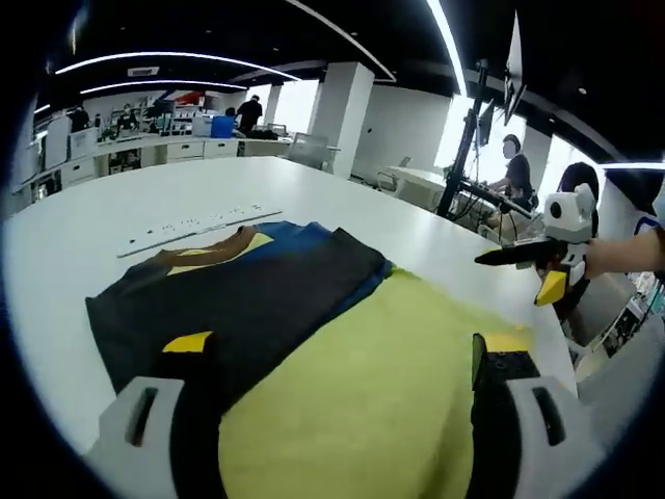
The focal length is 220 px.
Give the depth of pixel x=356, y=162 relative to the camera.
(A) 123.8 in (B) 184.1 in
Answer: B
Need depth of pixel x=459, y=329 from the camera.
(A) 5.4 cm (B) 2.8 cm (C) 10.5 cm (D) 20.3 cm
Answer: D
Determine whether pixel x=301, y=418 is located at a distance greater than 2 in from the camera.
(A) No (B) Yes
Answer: B
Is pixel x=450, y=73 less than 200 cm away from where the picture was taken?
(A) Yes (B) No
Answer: B
